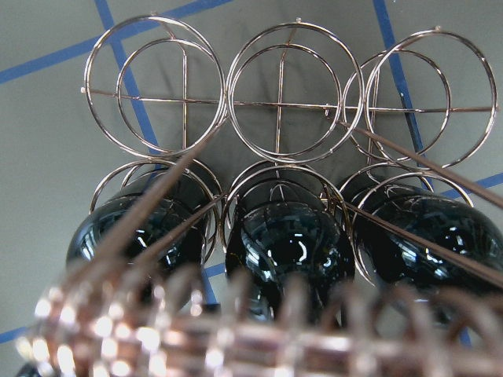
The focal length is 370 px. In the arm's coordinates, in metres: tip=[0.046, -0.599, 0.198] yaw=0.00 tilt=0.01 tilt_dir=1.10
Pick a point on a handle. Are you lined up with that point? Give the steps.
Handle: at (236, 338)
Where the gripper would land: (279, 315)
Gap right in the picture: about -0.017 m
Gap up in the picture: about 0.017 m, after correcting for the viewing angle (in raw pixels, the point is below the landing spot)
Picture right, in the arm's axes = (cos(yaw), sin(yaw)) = (cos(0.00), sin(0.00)) = (1.000, 0.000)
Picture up, in the arm's axes = (-sin(yaw), cos(yaw)) = (0.000, 1.000)
Move = gap right * picture right + gap up * picture up = -0.017 * (1.000, 0.000) + 0.017 * (0.000, 1.000) = (-0.017, 0.017) m
New position = tip + move = (0.046, -0.599) + (-0.017, 0.017) = (0.029, -0.582) m
Distance to move = sqrt((-0.017)^2 + 0.017^2) = 0.024 m
Lined up (within 0.02 m)? 0.024 >= 0.02, so no
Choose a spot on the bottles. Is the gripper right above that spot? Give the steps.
Bottles: at (287, 244)
Where the gripper would land: (279, 315)
Gap right in the picture: about 0.006 m
Gap up in the picture: about 0.027 m
Picture right, in the arm's axes = (cos(yaw), sin(yaw)) = (cos(0.00), sin(0.00)) = (1.000, 0.000)
Picture up, in the arm's axes = (-sin(yaw), cos(yaw)) = (0.000, 1.000)
Move = gap right * picture right + gap up * picture up = 0.006 * (1.000, 0.000) + 0.027 * (0.000, 1.000) = (0.006, 0.027) m
New position = tip + move = (0.046, -0.599) + (0.006, 0.027) = (0.052, -0.572) m
Distance to move = sqrt(0.006^2 + 0.027^2) = 0.028 m
Lined up (within 0.02 m)? 0.028 >= 0.02, so no
